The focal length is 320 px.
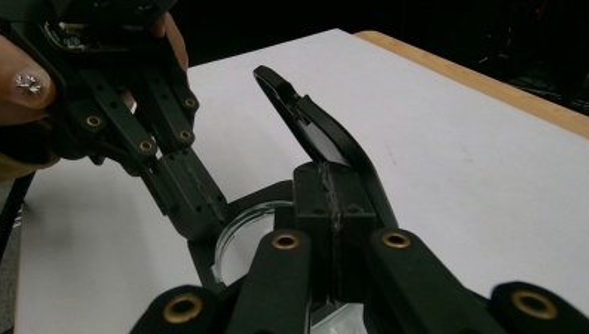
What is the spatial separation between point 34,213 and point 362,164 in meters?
0.308

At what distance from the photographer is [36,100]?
5.54 inches

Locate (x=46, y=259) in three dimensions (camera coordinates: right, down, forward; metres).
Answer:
(-0.189, 0.070, 0.245)

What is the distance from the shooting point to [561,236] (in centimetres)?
24.4

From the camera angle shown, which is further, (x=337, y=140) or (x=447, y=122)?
(x=447, y=122)

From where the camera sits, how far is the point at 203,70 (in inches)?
18.81

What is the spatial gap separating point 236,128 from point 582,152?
35.4cm

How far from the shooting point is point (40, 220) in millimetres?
273

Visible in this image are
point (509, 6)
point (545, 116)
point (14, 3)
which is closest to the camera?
point (14, 3)

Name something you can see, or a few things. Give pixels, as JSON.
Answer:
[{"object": "lid", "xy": [318, 137]}]

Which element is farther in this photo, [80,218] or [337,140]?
[80,218]

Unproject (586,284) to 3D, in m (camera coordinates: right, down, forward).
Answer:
(0.197, 0.079, 0.216)

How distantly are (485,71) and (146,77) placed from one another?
1901 millimetres

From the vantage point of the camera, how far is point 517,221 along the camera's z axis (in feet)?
0.838

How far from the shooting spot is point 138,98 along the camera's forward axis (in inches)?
6.83

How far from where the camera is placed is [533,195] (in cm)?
27.6

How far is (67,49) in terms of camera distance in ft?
0.476
